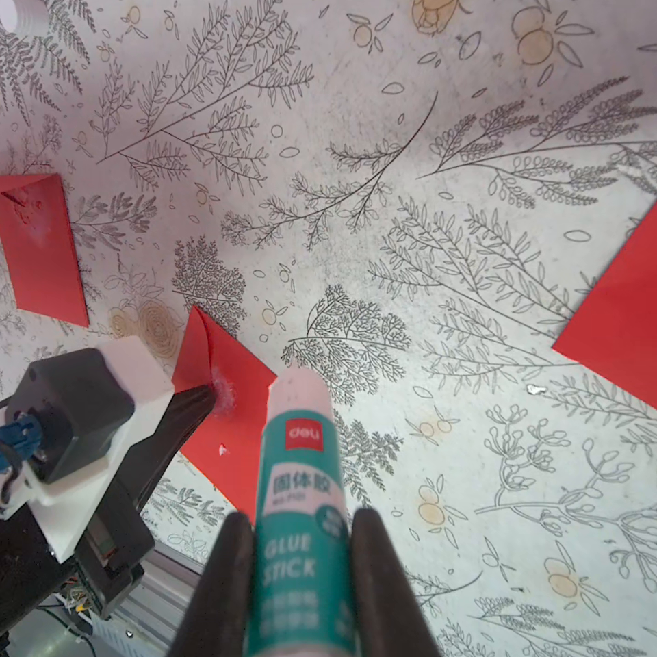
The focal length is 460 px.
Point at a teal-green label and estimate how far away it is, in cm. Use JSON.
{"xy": [300, 579], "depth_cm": 7.4}
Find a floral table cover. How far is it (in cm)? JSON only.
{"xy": [363, 96], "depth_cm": 19.3}
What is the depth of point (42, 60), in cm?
30.9
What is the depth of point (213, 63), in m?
0.23
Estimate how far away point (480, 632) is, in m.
0.23
